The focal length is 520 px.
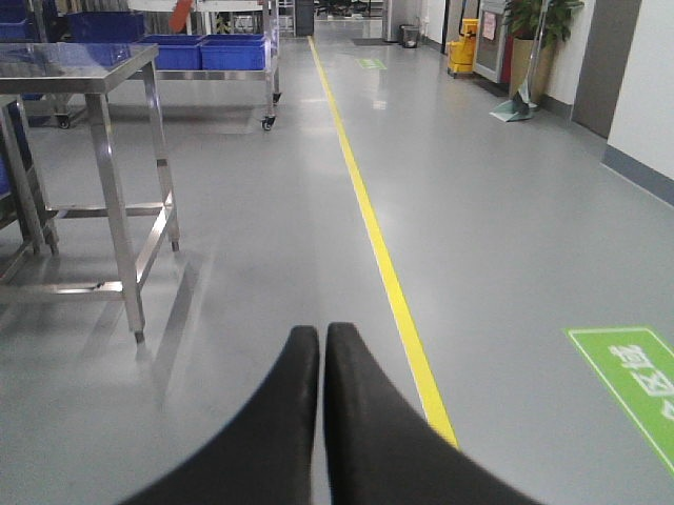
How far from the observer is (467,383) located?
1.412m

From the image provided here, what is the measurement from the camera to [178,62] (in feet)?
11.272

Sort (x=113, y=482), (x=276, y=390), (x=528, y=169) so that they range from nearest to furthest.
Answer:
(x=276, y=390) < (x=113, y=482) < (x=528, y=169)

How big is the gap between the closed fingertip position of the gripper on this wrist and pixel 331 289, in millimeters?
1697

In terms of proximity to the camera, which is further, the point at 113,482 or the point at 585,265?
the point at 585,265

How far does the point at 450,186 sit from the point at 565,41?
6.290 feet

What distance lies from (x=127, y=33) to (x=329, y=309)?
2911mm

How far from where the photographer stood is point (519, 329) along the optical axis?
1.621 m

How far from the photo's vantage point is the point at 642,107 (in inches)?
103.32

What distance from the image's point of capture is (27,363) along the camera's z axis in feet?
4.831

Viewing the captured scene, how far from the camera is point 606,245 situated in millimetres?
2116

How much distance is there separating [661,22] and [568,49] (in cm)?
131.9

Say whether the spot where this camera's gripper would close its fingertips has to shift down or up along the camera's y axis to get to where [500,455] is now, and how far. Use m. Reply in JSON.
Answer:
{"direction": "down", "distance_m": 0.487}

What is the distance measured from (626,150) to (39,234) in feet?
9.184

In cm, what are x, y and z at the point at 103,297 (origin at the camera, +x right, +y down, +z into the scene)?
(-62.4, 19.0, 148.1)

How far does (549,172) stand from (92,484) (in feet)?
8.474

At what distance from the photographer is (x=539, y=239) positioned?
84.97 inches

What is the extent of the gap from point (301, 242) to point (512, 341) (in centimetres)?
89.5

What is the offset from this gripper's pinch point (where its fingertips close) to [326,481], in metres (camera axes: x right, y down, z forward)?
(0.004, 0.512, 1.011)

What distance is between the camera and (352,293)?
1796mm

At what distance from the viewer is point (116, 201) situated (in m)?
1.340

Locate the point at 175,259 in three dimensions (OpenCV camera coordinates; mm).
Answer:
(-569, 111, 1988)

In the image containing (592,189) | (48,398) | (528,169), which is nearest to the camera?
(48,398)

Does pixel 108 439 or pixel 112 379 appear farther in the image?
pixel 112 379

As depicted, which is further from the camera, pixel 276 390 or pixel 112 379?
pixel 112 379

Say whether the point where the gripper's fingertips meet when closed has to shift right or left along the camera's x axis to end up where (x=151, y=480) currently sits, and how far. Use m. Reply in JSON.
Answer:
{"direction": "left", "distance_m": 0.378}

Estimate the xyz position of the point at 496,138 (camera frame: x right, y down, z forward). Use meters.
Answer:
(1.111, -0.596, 3.395)
